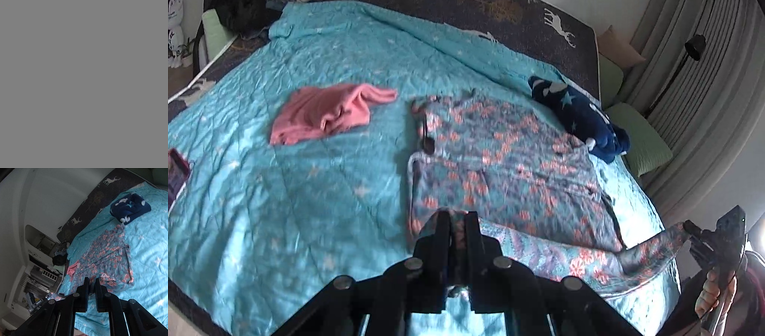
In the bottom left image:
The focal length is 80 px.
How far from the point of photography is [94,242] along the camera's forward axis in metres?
0.61

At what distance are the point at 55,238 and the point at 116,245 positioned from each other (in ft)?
6.79

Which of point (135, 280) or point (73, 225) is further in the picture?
point (73, 225)

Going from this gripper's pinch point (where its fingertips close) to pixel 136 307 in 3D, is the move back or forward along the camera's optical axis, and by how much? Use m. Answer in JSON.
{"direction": "back", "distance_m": 0.079}

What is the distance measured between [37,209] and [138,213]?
206.4 cm

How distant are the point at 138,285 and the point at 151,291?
44 millimetres

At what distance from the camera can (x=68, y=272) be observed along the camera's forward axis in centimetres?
66.9

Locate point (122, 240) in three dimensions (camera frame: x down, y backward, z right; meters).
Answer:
(-0.048, -0.302, 0.157)

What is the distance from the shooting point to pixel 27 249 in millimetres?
2965

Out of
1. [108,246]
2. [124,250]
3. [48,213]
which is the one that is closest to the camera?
[124,250]

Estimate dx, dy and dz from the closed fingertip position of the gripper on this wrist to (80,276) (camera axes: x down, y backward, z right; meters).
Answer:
(0.102, -0.347, -0.037)

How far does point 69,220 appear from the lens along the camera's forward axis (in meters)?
1.50

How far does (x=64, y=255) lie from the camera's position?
58.45 inches

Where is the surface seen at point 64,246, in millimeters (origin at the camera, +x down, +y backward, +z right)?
(-102, -1519, -382)

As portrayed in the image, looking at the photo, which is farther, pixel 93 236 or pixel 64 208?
pixel 64 208

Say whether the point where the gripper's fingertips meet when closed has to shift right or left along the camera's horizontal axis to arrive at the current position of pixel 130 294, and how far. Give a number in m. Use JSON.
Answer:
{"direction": "right", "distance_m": 0.105}

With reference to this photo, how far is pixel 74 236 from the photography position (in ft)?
4.92

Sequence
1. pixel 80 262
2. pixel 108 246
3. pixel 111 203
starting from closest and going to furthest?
pixel 108 246, pixel 80 262, pixel 111 203

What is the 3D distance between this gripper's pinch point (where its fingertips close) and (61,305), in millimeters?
71

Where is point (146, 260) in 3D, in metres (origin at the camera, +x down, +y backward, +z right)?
(0.020, -0.175, 0.176)

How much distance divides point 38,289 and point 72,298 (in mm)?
5446

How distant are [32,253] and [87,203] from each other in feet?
10.72

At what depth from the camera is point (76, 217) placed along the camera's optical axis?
4.545 feet

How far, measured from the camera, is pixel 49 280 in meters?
3.86

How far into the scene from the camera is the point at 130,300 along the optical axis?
56 millimetres

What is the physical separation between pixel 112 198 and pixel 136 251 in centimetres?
90.7
